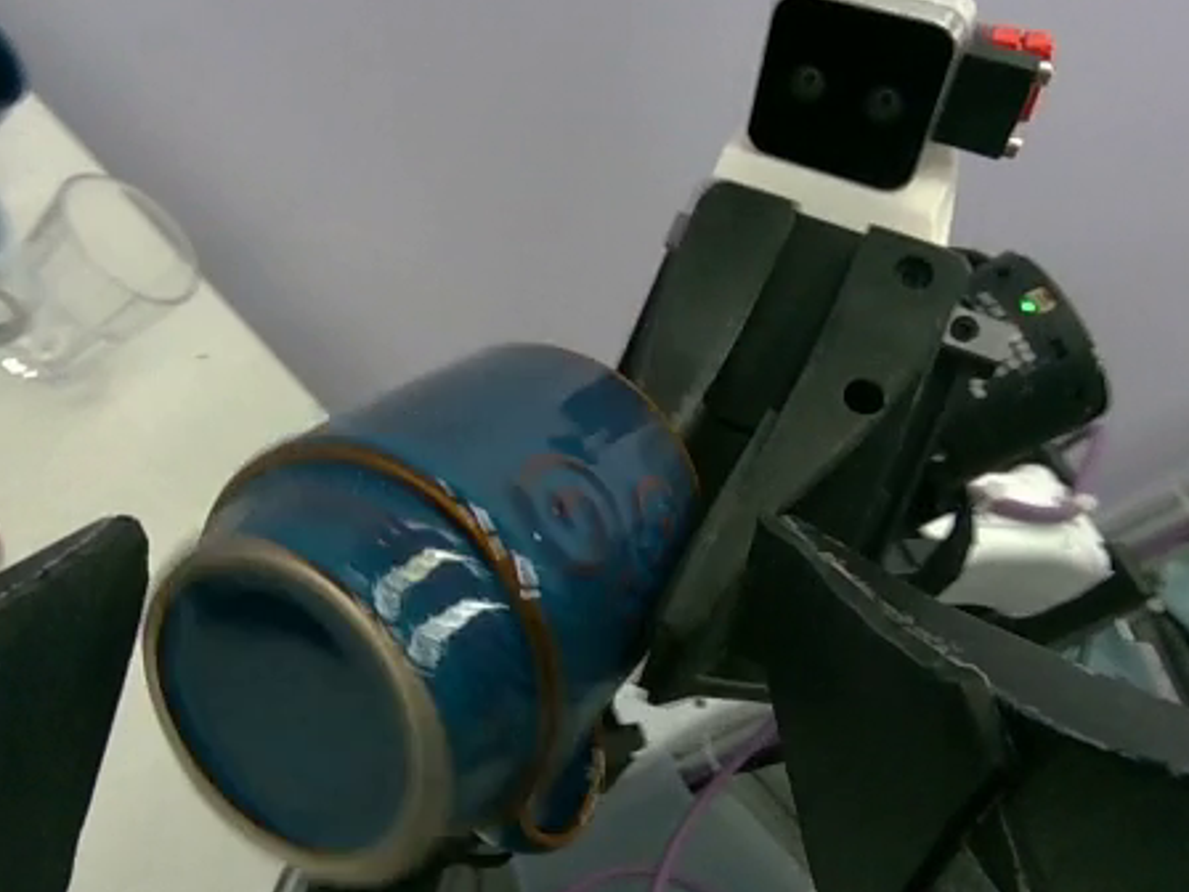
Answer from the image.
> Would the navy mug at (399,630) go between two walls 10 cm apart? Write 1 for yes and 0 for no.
1
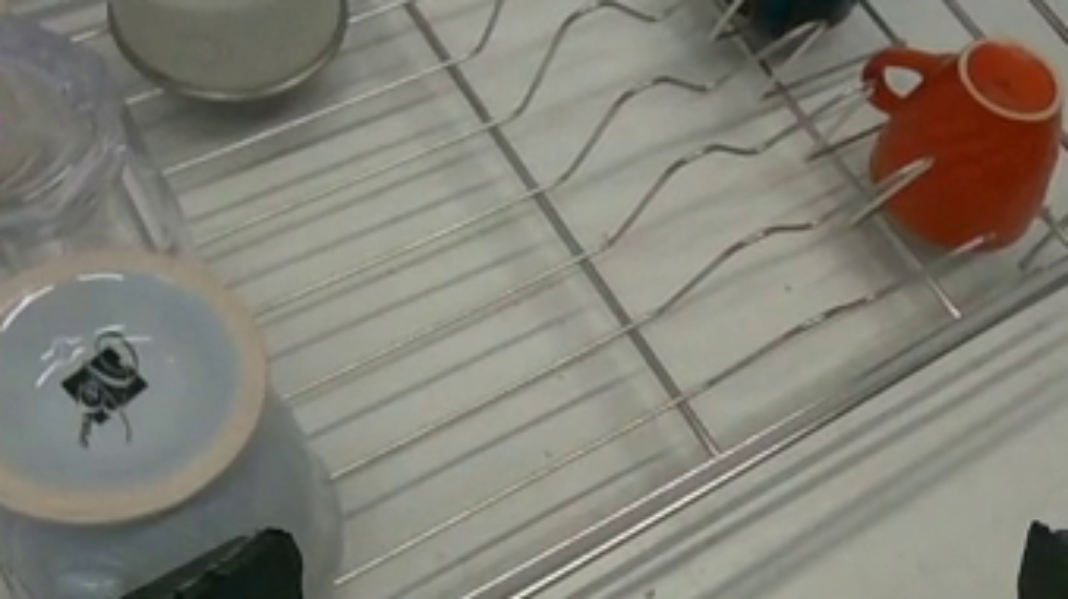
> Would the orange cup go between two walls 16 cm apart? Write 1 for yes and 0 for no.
1
